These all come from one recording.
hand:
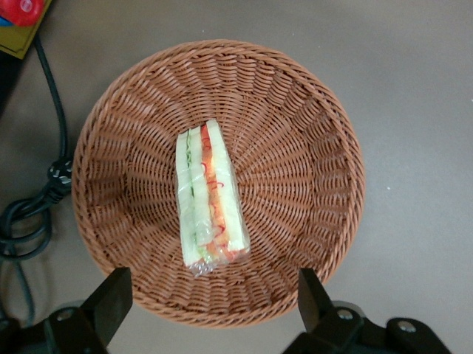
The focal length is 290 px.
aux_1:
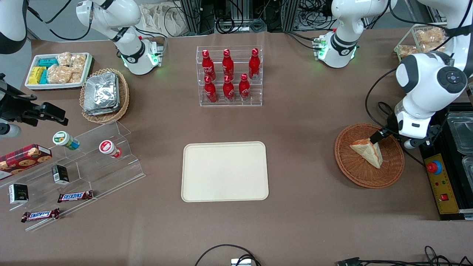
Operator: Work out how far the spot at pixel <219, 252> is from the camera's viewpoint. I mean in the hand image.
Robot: Roughly 21.9 centimetres.
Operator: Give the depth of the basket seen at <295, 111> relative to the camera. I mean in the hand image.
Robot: Roughly 30.9 centimetres.
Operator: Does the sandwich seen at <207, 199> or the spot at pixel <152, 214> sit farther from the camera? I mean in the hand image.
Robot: The spot at pixel <152, 214>.
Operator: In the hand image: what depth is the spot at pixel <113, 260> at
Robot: Roughly 29.8 centimetres.
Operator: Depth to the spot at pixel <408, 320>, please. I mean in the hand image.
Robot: Roughly 9.8 centimetres.
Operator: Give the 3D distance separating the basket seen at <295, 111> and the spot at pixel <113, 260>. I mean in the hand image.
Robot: Roughly 25.0 centimetres.
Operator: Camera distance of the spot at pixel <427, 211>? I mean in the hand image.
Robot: Roughly 34.8 centimetres.
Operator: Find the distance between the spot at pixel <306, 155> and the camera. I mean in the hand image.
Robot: Roughly 32.5 centimetres.
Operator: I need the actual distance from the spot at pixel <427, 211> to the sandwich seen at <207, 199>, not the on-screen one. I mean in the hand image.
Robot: Roughly 27.8 centimetres.
